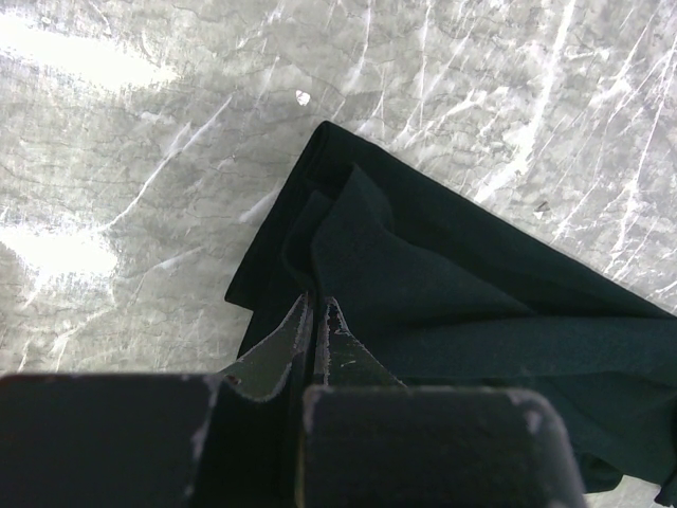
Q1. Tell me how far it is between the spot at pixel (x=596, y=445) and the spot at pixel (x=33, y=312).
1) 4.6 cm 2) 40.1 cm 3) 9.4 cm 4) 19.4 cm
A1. 2)

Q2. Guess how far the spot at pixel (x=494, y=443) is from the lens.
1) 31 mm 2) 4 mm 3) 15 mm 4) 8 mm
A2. 1)

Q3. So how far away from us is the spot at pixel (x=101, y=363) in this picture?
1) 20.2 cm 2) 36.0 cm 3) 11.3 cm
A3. 1)

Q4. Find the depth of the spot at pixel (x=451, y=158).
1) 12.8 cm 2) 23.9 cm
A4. 2)

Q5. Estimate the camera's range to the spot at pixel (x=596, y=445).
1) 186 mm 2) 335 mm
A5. 2)

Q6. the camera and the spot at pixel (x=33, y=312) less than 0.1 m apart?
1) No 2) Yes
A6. 1)

